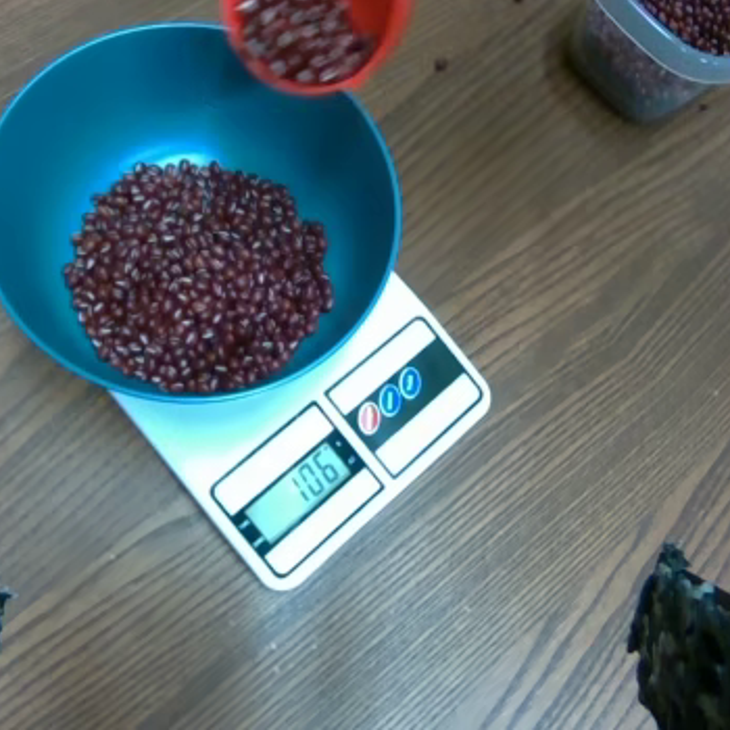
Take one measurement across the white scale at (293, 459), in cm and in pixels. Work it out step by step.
Physical size ≈ 15.2 cm
Edges: (194, 499), (429, 312)
Size in the image = √((429 − 194)² + (499 − 312)²) = 300 px
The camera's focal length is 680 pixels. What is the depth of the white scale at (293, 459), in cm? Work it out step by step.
Depth = focal length × physical size ÷ size in the image = 680 × 15.2 ÷ 300 = 34.5 cm
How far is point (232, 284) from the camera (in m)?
0.311
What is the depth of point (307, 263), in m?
0.326
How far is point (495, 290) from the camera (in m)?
0.390
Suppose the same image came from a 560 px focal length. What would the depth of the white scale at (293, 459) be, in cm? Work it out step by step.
Depth = focal length × physical size ÷ size in the image = 560 × 15.2 ÷ 300 = 28.4 cm
